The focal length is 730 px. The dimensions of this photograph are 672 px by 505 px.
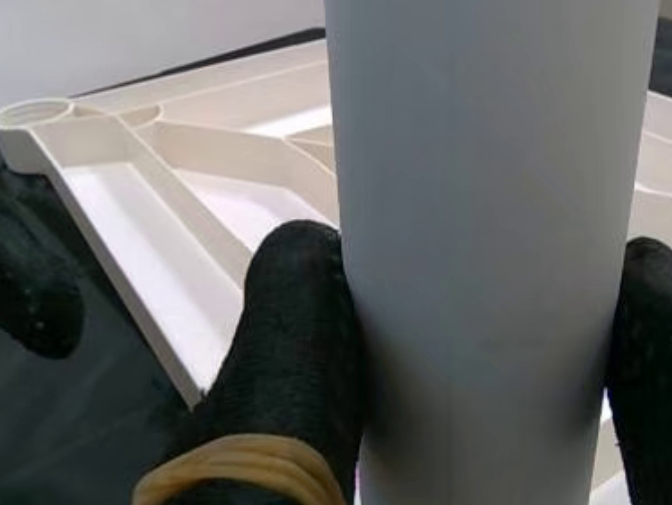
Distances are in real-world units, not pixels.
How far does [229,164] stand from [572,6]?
0.402 metres

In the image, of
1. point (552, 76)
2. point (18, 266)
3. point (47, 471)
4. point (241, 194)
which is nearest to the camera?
point (552, 76)

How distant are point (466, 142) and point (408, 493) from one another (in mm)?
46

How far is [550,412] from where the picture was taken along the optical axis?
8.1 cm

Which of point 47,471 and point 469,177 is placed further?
point 47,471

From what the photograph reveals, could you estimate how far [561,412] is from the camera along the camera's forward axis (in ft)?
0.269

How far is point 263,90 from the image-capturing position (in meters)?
0.538

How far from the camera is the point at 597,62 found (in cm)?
6.5

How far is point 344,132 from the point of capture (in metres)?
0.077

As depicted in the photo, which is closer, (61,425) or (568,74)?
(568,74)

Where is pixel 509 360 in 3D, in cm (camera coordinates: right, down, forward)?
(1.9, 1.1, 7.7)

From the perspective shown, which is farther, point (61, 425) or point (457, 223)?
point (61, 425)

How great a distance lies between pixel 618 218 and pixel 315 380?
36 mm

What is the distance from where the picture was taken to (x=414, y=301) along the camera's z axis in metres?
0.077

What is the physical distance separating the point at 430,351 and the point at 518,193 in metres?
0.020

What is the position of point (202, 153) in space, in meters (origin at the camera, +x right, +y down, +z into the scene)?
(-0.080, -0.061, 0.461)

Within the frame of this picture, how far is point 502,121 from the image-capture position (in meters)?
0.066

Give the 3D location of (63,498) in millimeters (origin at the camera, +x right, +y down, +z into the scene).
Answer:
(-98, 90, 283)

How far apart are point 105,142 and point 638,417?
0.432 m

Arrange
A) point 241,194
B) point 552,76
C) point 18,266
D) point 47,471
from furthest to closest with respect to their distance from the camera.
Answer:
point 241,194 > point 47,471 > point 18,266 > point 552,76

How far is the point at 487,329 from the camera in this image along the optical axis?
75 millimetres

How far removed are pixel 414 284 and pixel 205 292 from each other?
27.3 centimetres

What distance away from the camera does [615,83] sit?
0.218 ft
